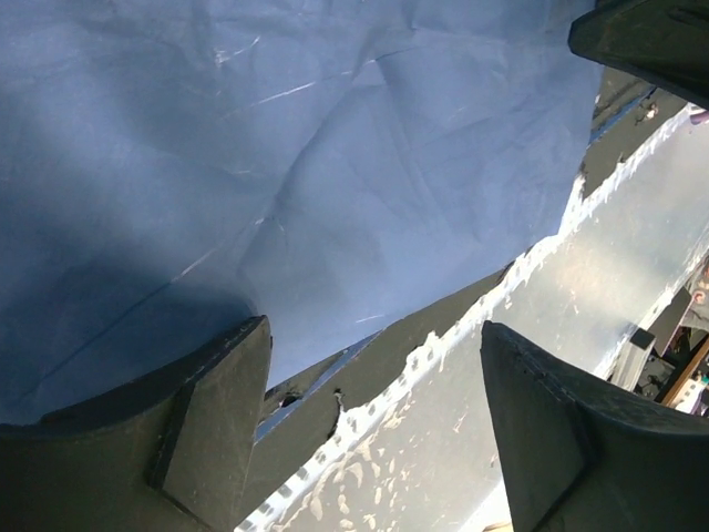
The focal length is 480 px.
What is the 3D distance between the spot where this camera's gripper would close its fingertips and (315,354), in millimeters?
43

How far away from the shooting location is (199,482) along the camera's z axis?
9.4 centimetres

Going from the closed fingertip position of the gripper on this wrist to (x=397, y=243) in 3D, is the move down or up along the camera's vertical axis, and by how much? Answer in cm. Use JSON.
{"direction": "up", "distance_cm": 2.7}

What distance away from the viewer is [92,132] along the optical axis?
10.2 centimetres

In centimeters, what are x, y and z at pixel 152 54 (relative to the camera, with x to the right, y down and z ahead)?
(-4.2, -4.4, 10.3)

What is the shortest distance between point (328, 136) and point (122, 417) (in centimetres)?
9.8

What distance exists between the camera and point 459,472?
39.9 cm

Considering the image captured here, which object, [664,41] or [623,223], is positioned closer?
[664,41]

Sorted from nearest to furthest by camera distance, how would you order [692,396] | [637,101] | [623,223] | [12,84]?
[12,84] → [637,101] → [623,223] → [692,396]

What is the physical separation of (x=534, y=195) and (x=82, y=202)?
20.6 centimetres

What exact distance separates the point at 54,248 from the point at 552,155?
218mm

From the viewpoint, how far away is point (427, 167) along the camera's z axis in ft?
0.59

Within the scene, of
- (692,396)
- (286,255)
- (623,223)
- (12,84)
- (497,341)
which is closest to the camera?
(12,84)

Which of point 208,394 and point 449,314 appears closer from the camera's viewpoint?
point 208,394

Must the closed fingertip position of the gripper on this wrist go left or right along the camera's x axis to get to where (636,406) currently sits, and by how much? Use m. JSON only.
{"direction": "right", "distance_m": 0.041}

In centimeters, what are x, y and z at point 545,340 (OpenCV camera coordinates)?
(15.8, 6.2, 38.6)

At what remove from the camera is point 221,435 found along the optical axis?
0.347 ft

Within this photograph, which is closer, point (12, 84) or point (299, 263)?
point (12, 84)

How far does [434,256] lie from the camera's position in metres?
0.21

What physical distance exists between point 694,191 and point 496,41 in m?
0.45

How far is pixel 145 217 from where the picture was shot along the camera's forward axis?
0.12 m

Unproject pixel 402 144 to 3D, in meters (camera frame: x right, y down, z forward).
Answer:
(0.017, -0.042, 0.166)

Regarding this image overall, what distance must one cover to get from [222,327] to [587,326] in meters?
0.42

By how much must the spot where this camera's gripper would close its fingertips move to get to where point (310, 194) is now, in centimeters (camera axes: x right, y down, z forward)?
(-1.9, -4.1, 0.0)

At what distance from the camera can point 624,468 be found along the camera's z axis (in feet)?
0.20

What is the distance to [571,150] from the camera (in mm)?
250

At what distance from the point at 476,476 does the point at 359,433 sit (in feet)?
0.84
